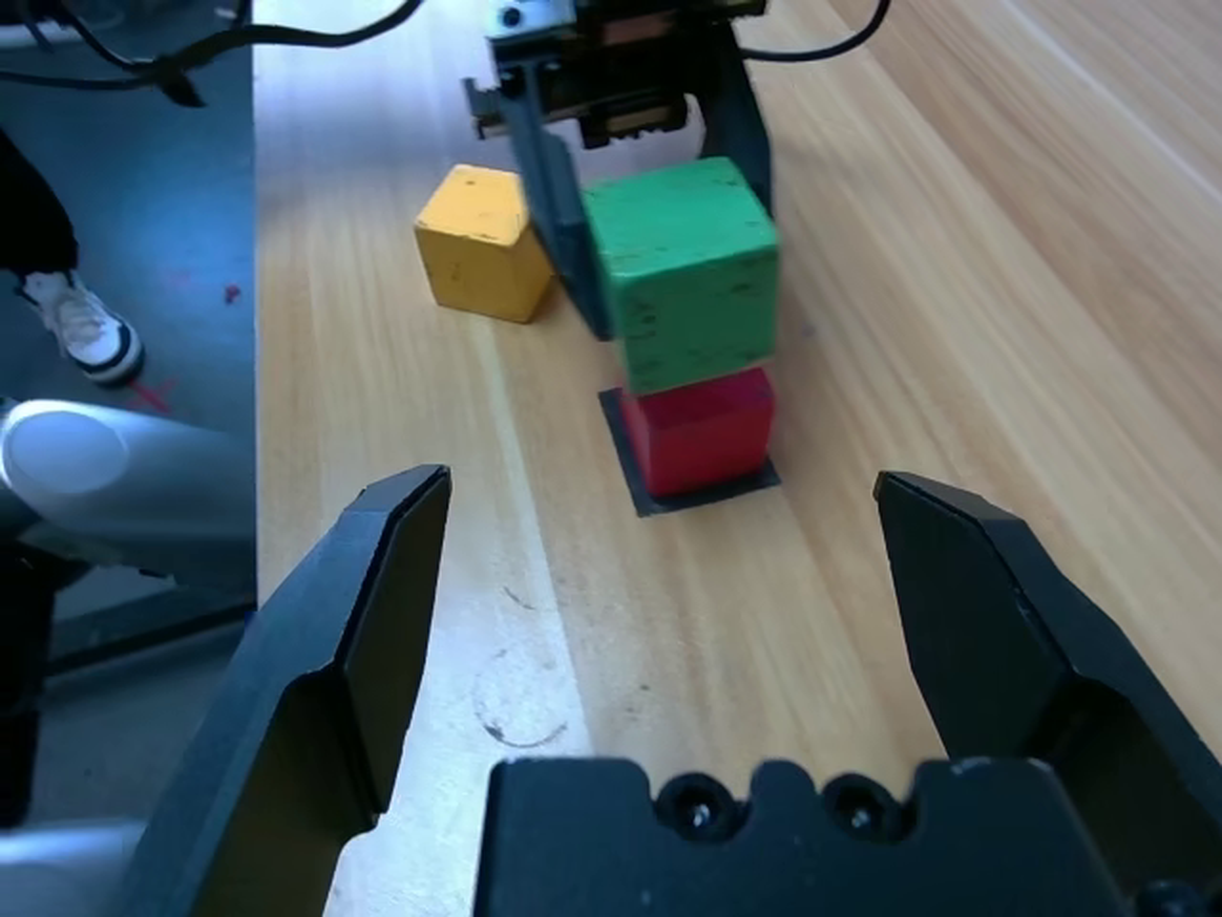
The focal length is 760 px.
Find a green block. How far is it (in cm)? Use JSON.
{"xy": [684, 237], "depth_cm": 17.5}
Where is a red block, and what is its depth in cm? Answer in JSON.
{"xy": [697, 434], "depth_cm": 22.1}
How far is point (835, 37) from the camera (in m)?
0.385
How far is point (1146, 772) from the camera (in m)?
0.071
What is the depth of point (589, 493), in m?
0.250
